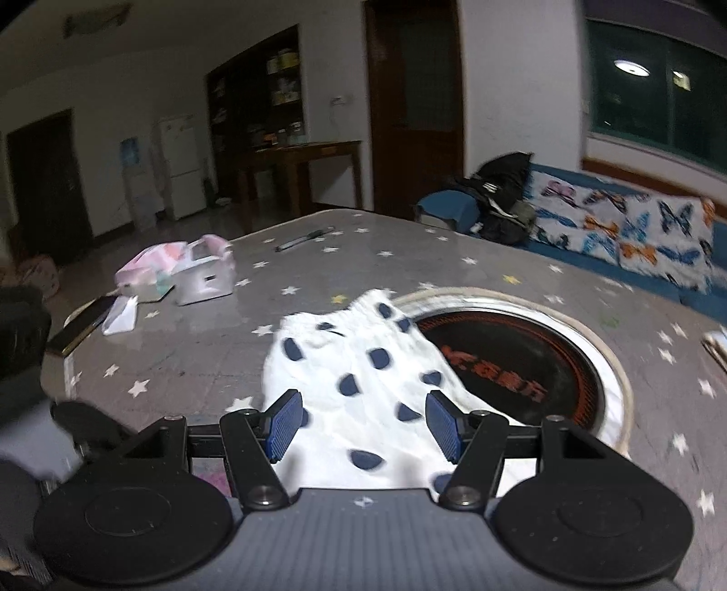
### Quick one: depth of the spot at pixel (175, 144)? Report lengths in feet. Use a full sentence.
From where the picture was taken, the spot at pixel (175, 144) is about 11.3 feet away.

### how much farther is the white packet at (121, 316) compared to the round black hotplate at (523, 364)
Report lengths in feet. Use a full sentence.
How much farther the white packet at (121, 316) is than the round black hotplate at (523, 364) from the camera: 0.3 feet.

### Estimate how far from the lens the pen at (302, 239) is. Report lengths in feet. Use a full sentence.
The camera is separated from the pen at (302, 239) by 2.1 feet.

### If you stretched a string from the butterfly-print sofa at (627, 232) straight to the pen at (302, 239), how long would it be? Report lengths in feet. Use a full sentence.
The 3D distance between the butterfly-print sofa at (627, 232) and the pen at (302, 239) comes to 5.4 feet.

